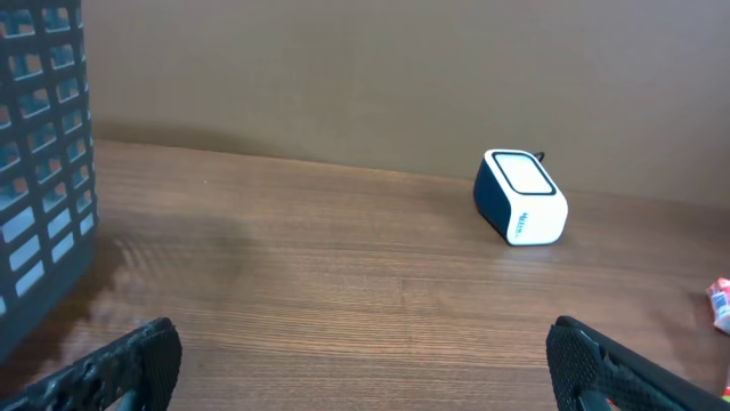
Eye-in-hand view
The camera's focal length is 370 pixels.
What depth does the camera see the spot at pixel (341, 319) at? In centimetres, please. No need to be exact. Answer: about 33 cm
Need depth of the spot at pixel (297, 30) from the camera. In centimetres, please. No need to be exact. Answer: about 52 cm
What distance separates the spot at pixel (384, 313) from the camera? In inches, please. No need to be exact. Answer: about 14 in
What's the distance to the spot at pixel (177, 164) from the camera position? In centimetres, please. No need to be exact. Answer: about 54 cm
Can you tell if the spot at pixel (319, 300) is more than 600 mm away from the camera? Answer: no
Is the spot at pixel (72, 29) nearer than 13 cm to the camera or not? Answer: no
